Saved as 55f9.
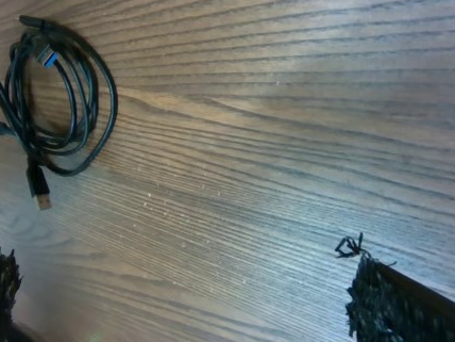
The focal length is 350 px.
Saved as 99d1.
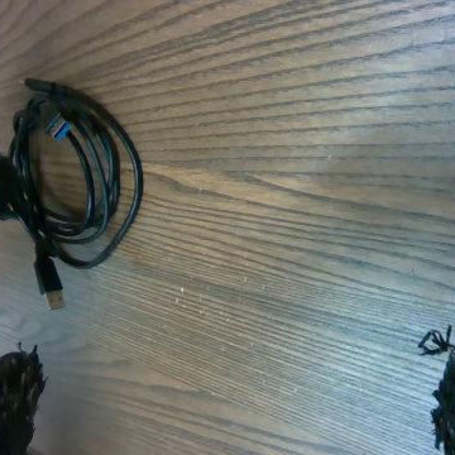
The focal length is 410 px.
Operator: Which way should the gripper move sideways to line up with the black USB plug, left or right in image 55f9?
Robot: left
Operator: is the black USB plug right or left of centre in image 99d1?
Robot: left
